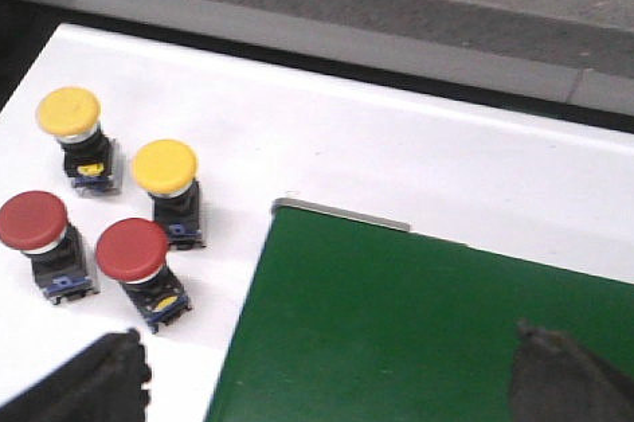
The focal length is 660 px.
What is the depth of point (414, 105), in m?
0.504
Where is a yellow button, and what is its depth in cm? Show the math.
Location: (164, 164)
Opposite edges: (132, 167), (196, 167)
Size in pixels = 196 - 132 = 64 px
Actual size ≈ 3.7 cm
Depth = focal length · actual size / size in pixels = 660 · 3.7 / 64 = 38.2 cm
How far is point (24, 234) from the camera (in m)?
0.356
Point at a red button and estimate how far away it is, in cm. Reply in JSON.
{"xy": [32, 218], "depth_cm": 36.1}
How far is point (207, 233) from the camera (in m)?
0.442
